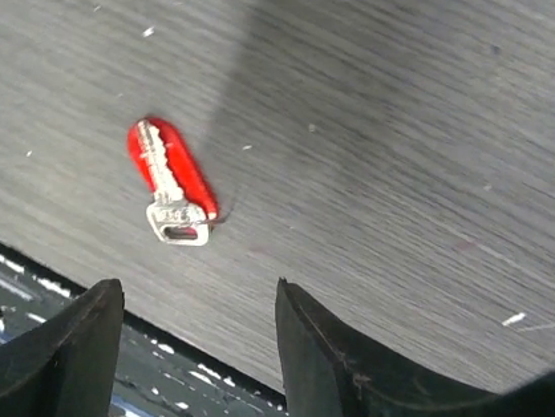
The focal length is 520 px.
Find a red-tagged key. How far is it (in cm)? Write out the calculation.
Position in the image: (183, 210)
Edges: (138, 121), (200, 245)
Size in pixels = √((200 - 138)² + (245 - 121)²) = 139 px
Physical size ≈ 5.3 cm
Distance from the camera = focal length · physical size / size in pixels = 520 · 5.3 / 139 = 19.8 cm
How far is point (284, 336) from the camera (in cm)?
13.2
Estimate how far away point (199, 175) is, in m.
0.189
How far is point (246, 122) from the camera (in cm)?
17.3
